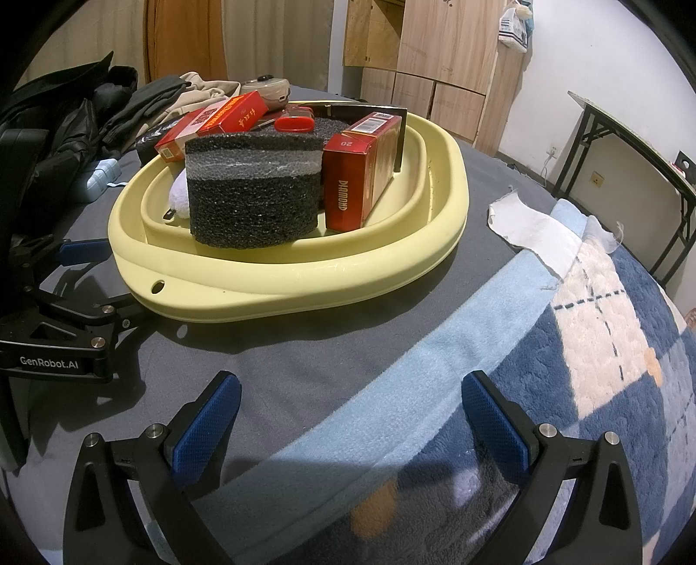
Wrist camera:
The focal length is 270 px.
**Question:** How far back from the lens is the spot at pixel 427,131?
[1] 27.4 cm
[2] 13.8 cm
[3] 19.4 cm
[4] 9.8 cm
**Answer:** [3] 19.4 cm

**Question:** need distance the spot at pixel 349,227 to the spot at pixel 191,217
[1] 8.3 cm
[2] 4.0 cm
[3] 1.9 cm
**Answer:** [1] 8.3 cm

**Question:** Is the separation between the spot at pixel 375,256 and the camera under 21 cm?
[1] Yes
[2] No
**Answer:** [1] Yes

